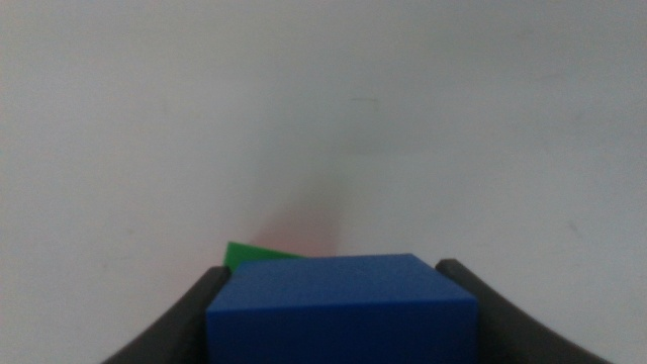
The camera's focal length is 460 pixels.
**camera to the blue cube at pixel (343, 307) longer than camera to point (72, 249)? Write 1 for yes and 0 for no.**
0

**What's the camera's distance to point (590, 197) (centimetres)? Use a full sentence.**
The camera is separated from point (590, 197) by 29.2 centimetres.

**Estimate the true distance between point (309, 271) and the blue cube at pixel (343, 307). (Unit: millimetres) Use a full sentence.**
The actual distance between point (309, 271) and the blue cube at pixel (343, 307) is close to 48 millimetres.

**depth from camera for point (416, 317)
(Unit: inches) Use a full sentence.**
Seen from the camera, point (416, 317) lies at a depth of 4.1 inches.

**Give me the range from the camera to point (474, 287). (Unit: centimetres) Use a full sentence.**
The z-distance from the camera to point (474, 287) is 9.9 centimetres.

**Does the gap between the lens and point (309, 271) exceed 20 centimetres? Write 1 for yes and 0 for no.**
0

